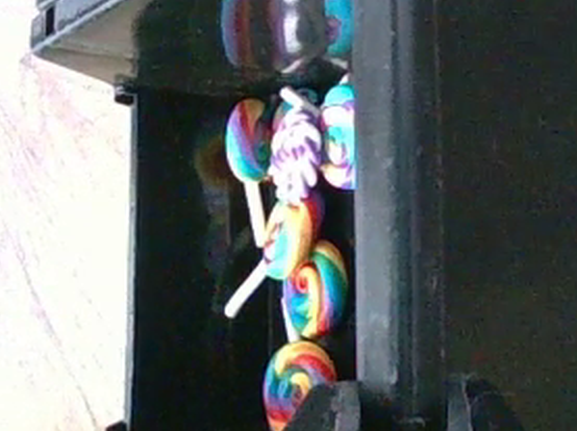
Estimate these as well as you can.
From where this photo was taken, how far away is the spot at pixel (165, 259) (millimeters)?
242 mm
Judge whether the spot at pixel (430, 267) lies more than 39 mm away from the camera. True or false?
true
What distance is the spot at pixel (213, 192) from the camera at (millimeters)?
248 mm
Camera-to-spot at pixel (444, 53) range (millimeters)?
94 mm
